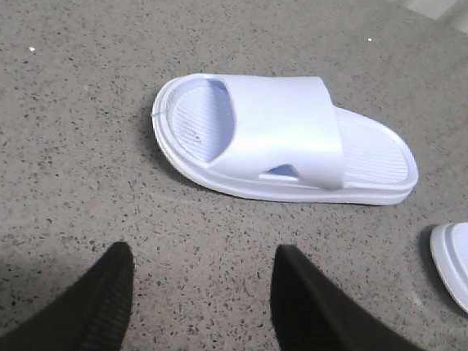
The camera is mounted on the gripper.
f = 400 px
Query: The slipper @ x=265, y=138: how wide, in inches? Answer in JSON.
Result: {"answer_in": 3.6}
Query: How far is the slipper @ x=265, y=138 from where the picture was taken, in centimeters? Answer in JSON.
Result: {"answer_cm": 25.9}
